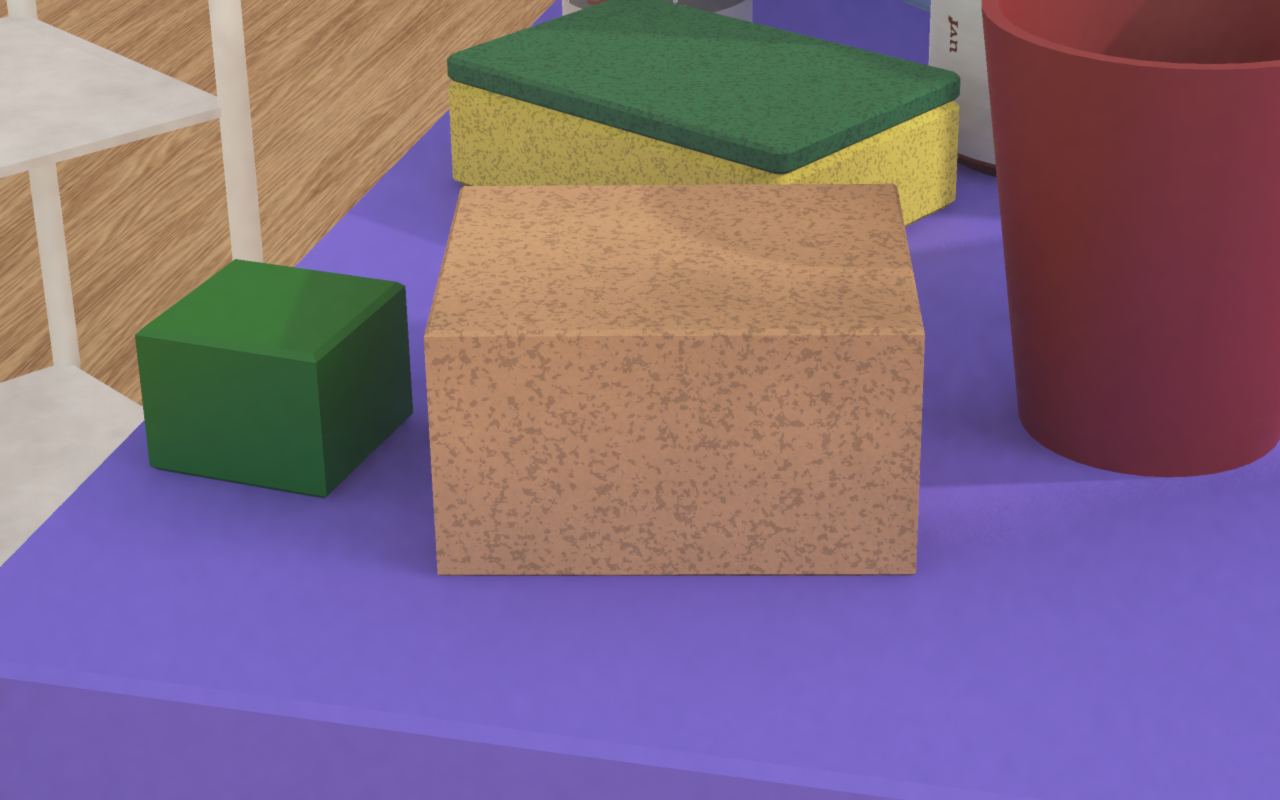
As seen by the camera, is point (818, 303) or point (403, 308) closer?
point (818, 303)

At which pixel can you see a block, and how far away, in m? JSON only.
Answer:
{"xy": [276, 376], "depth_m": 0.458}

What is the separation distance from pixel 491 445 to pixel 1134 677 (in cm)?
11.4

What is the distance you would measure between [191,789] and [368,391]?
0.092 meters

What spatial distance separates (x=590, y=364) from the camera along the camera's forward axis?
42.1cm

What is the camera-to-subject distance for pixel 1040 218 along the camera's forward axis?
17.93 inches

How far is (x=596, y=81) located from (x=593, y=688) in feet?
0.689

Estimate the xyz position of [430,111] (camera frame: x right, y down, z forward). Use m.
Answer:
(-0.206, -0.283, 2.470)

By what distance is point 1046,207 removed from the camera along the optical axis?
45.3 cm

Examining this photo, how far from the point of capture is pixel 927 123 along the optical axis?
57.5cm

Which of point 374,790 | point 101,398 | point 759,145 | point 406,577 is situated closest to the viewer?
point 374,790

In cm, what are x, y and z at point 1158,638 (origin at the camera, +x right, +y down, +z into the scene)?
(8.6, 4.0, 41.8)

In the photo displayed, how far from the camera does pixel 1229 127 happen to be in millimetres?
430

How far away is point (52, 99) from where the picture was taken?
1647 mm

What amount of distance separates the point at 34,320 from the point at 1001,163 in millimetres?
1660

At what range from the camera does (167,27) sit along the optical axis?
8.958 feet

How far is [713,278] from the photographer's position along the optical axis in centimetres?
43.8

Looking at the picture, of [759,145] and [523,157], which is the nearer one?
[759,145]

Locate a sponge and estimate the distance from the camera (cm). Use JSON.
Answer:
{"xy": [698, 107], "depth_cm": 56.2}
